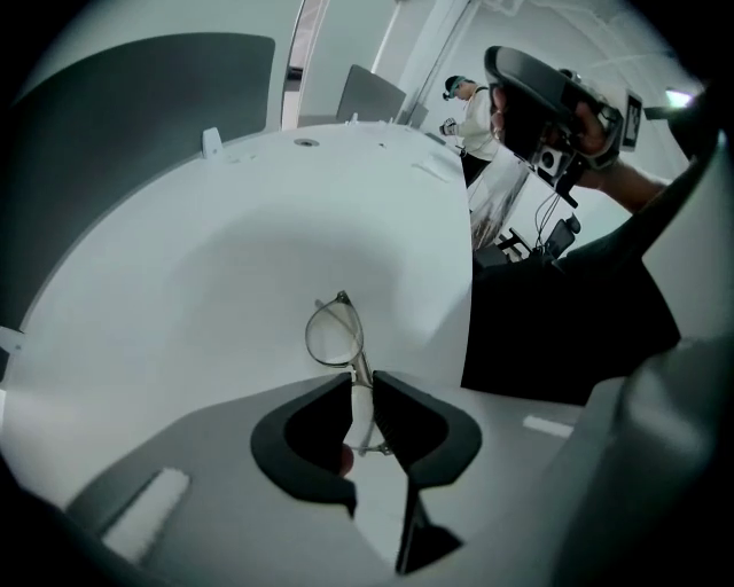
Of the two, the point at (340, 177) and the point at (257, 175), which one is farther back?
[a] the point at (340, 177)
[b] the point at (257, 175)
[a] the point at (340, 177)
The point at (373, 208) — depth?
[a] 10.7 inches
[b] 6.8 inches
[a] 10.7 inches
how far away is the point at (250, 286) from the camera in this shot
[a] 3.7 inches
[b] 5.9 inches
[b] 5.9 inches
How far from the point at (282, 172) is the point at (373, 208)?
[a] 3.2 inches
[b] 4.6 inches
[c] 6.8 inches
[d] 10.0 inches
[c] 6.8 inches
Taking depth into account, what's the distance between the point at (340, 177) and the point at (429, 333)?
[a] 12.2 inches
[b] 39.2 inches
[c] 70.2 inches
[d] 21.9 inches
[a] 12.2 inches
